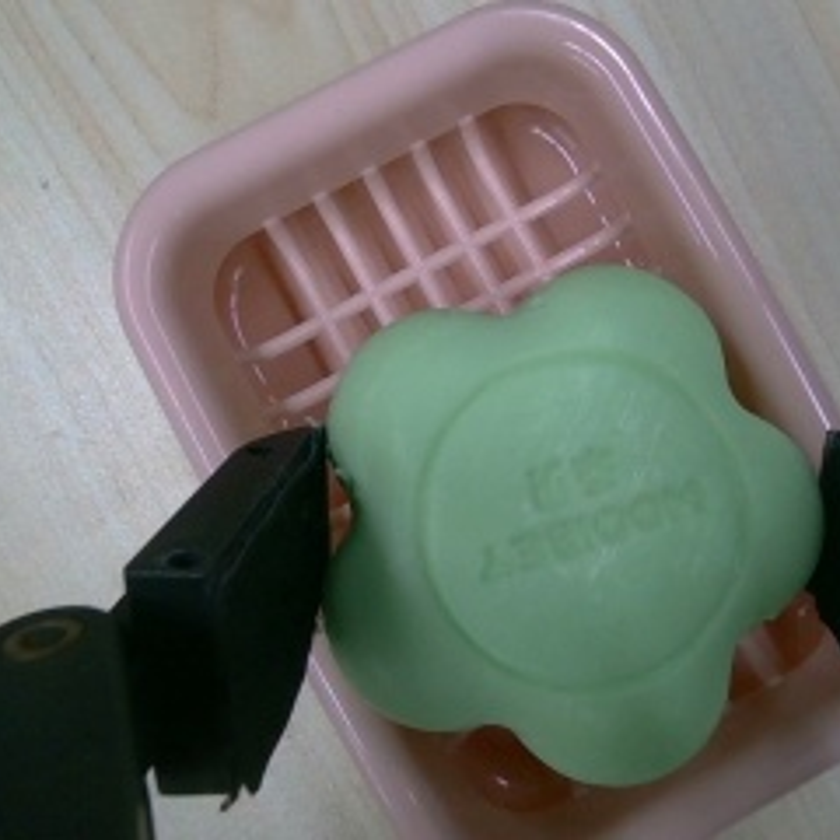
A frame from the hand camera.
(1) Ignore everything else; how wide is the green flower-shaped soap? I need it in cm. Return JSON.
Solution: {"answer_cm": 4.8}
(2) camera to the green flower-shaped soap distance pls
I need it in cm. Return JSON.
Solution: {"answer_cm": 7.2}
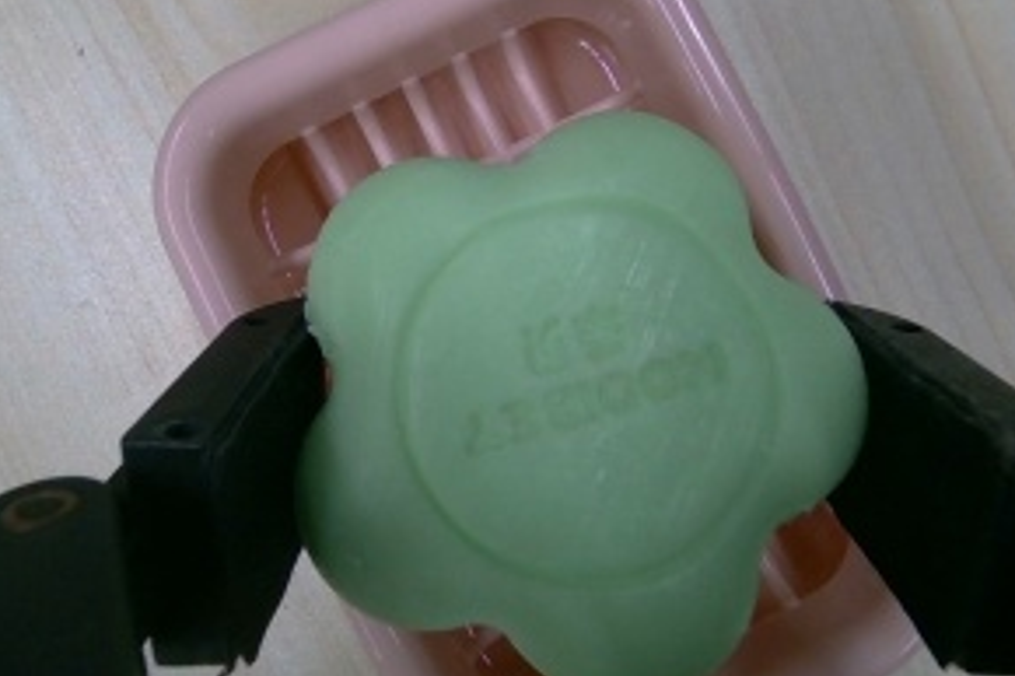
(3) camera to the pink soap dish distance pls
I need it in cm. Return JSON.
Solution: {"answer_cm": 11.5}
